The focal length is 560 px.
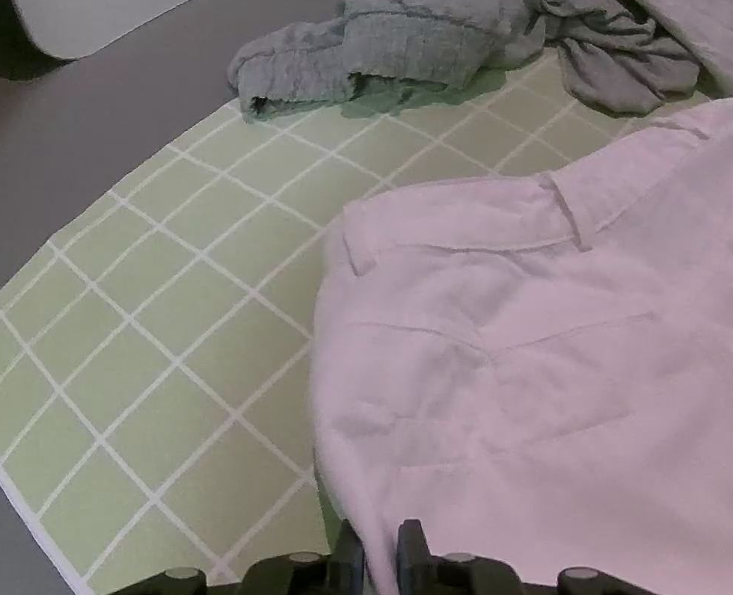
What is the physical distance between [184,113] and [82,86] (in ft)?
0.42

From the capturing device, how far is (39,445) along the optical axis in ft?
0.77

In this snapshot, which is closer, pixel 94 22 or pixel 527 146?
pixel 527 146

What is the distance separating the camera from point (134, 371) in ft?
0.82

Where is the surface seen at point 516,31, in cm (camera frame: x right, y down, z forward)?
(10.2, -19.3, 35.8)

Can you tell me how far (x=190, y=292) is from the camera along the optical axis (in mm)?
274

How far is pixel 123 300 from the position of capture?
0.902 feet

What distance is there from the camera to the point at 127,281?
28.2 centimetres

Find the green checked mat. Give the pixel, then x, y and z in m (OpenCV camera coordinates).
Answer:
[170,322], at (-0.096, 0.010, 0.265)

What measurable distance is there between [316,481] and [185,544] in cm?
6.1

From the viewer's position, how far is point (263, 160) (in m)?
0.32

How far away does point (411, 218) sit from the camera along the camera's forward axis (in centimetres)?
24.6

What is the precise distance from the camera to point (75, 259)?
295 mm

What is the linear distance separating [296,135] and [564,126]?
0.17 m

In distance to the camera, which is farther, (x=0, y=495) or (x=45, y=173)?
(x=45, y=173)

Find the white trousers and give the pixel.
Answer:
[642,382]

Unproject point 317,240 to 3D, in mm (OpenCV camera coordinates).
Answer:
(-25, -29, 286)

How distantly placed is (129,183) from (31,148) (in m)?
0.12
